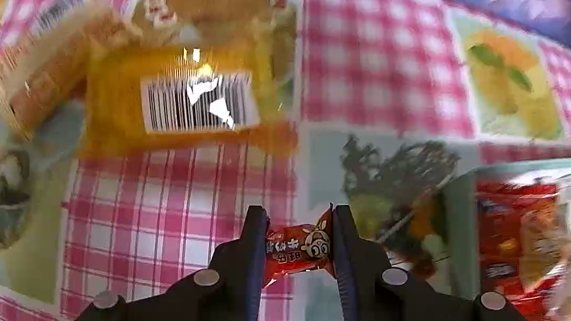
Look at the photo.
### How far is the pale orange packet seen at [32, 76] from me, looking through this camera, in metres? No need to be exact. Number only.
0.13

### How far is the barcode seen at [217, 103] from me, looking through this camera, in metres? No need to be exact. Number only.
0.14

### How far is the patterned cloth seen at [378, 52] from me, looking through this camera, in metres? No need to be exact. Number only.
0.21

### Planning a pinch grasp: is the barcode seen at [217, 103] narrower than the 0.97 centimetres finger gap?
no

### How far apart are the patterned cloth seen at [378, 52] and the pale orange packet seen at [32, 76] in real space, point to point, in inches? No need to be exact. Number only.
8

